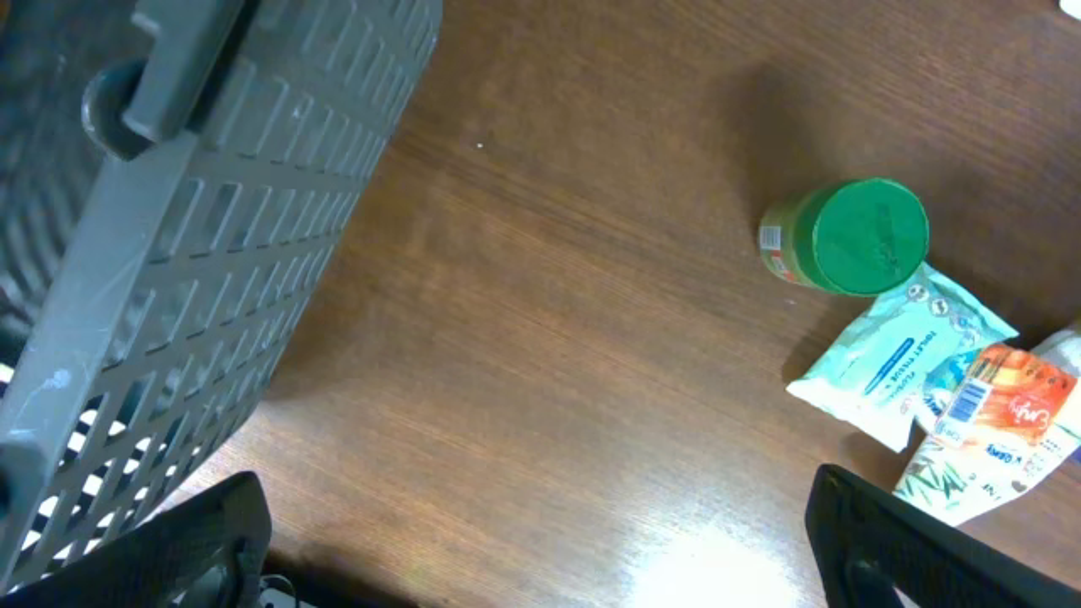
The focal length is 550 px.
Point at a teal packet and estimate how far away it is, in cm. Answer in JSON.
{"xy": [924, 323], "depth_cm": 34.6}
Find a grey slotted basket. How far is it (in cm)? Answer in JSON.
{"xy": [215, 217], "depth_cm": 17.5}
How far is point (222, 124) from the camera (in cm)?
14.9
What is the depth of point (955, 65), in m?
0.370
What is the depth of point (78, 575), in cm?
6.1
